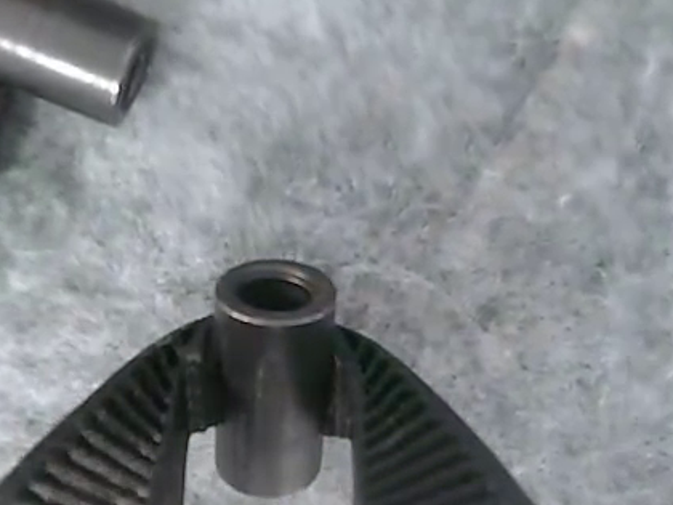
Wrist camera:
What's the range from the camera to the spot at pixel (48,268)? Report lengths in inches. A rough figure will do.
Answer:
5 in
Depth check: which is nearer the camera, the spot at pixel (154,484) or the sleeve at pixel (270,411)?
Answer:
the spot at pixel (154,484)
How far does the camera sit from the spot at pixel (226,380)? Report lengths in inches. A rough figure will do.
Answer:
5 in
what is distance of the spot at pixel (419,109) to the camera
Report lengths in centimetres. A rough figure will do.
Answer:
12 cm
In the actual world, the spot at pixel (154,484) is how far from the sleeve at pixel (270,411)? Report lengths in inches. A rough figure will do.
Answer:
1 in
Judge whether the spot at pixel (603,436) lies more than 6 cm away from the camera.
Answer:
yep
